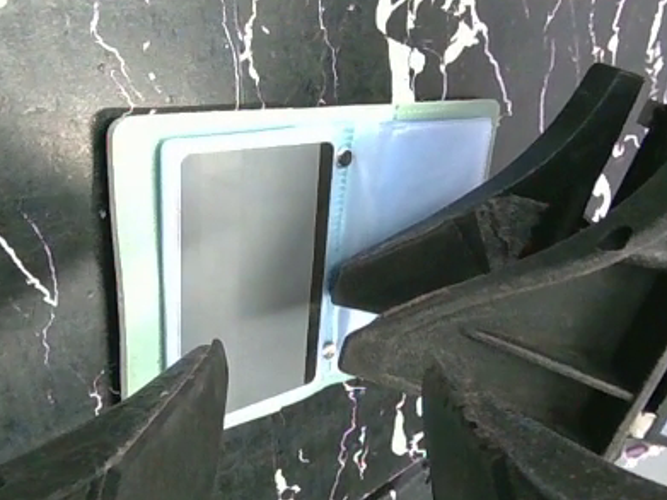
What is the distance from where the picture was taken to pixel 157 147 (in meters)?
0.175

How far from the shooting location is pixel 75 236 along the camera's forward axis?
17.2 centimetres

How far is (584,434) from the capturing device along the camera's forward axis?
0.632 ft

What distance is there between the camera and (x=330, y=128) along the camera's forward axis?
0.703 feet

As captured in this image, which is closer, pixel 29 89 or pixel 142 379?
pixel 29 89

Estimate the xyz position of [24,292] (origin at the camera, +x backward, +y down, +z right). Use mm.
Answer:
(-167, 11, -78)

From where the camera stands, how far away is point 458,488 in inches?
3.93

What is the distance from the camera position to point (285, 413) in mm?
245

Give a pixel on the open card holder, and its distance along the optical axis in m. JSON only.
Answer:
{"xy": [418, 164], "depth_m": 0.241}

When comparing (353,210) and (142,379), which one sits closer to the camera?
(142,379)

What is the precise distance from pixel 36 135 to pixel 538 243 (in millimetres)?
156

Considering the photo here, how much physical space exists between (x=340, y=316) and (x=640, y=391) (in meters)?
0.102

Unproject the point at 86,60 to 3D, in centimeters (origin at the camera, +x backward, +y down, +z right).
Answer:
(-16.1, -4.5, -5.9)

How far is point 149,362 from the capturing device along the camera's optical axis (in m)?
0.193

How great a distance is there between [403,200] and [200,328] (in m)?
0.087

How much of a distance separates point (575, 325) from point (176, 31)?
0.437ft

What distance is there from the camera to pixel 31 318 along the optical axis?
0.559 feet

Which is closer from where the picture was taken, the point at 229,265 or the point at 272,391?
the point at 229,265
